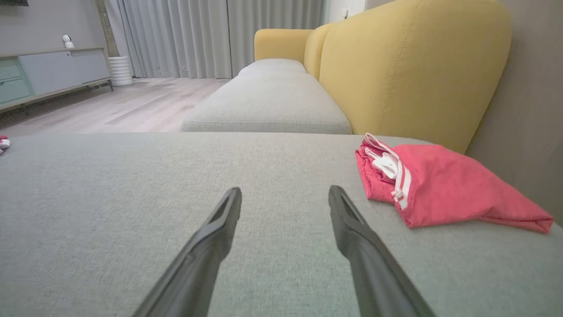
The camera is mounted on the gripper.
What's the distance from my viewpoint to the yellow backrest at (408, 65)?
51.3 centimetres.
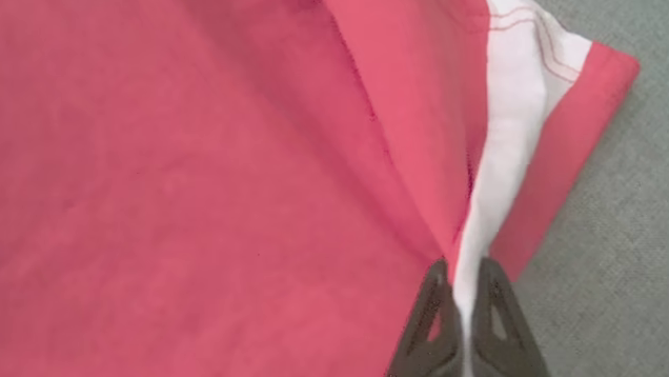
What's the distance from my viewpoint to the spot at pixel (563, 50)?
15.9 centimetres.
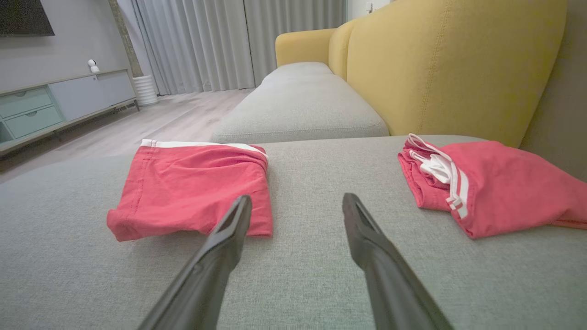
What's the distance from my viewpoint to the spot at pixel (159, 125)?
214.4 centimetres.
